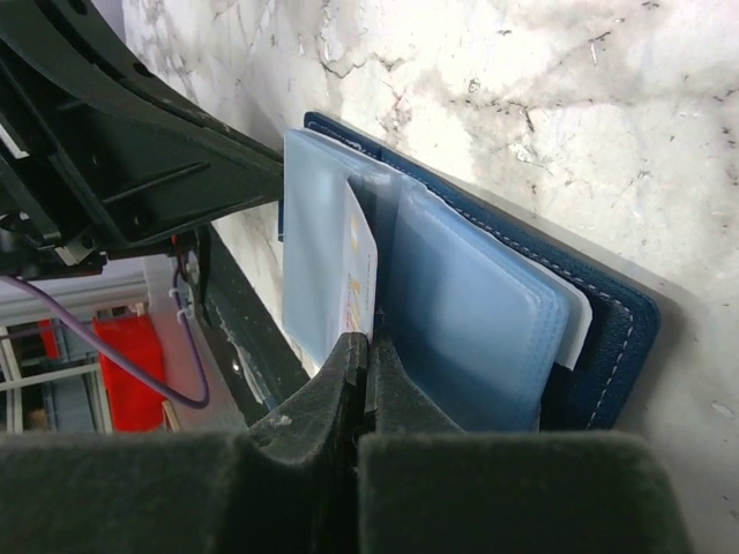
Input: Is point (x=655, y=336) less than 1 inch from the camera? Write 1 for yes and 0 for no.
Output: 0
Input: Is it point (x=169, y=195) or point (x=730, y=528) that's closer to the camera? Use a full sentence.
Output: Of point (x=169, y=195) and point (x=730, y=528), the one in front from the camera's view is point (x=730, y=528).
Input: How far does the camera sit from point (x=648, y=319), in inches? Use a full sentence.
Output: The distance from the camera to point (x=648, y=319) comes out to 4 inches.
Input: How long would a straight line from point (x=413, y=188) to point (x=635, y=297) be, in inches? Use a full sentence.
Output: Measured point to point, point (x=413, y=188) and point (x=635, y=297) are 3 inches apart.
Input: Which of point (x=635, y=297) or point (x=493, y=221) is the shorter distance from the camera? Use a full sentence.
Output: Point (x=635, y=297) and point (x=493, y=221) differ in depth, and the closer of them is point (x=635, y=297).
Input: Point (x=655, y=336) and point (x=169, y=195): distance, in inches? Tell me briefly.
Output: The distance from point (x=655, y=336) to point (x=169, y=195) is 8 inches.
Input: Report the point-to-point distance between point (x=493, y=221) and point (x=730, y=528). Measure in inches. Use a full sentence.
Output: The direct distance between point (x=493, y=221) and point (x=730, y=528) works out to 3 inches.
